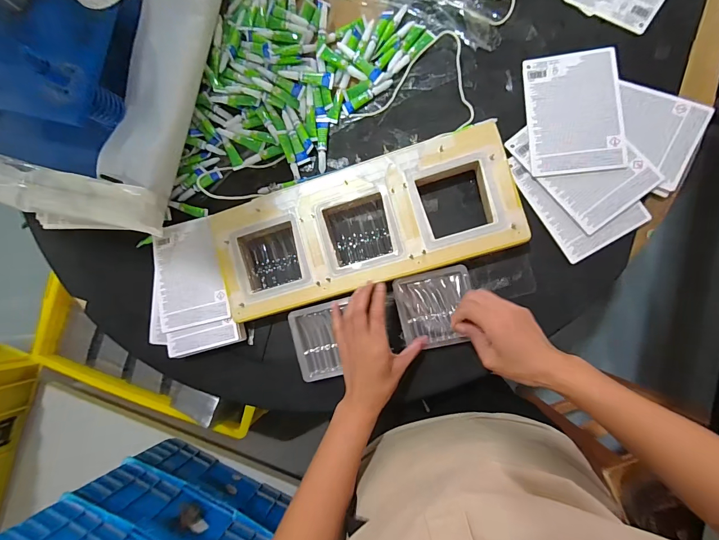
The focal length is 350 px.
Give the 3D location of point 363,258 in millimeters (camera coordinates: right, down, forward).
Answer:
(5, -15, 495)

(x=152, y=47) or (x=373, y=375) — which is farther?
(x=152, y=47)

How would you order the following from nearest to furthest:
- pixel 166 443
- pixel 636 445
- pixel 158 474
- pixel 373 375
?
pixel 636 445 → pixel 373 375 → pixel 158 474 → pixel 166 443

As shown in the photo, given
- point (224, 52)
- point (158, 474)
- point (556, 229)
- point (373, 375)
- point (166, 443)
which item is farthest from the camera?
point (166, 443)

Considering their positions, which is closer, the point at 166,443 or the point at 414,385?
the point at 414,385

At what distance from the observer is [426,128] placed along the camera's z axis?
1.716 feet

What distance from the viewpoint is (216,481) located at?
661mm

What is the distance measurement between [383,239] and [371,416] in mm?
232

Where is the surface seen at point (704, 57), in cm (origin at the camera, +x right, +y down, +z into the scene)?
(45.6, -28.1, 48.3)

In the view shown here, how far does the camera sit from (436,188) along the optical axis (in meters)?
0.520

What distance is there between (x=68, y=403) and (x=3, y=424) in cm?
11.4

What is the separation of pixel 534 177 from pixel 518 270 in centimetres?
12.9

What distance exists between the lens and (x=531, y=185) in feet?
1.620

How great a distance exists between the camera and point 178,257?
553mm

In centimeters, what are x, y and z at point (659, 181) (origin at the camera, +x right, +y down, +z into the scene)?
(38.4, -11.3, 46.3)

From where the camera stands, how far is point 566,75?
494 mm

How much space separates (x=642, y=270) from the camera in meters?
1.187

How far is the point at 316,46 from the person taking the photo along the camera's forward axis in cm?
53.4

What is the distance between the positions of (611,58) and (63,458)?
4.302ft

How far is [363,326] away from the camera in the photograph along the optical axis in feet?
1.444

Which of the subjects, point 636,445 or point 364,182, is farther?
point 364,182

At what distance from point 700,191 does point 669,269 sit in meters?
0.242

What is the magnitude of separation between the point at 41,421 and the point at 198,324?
2.104 feet
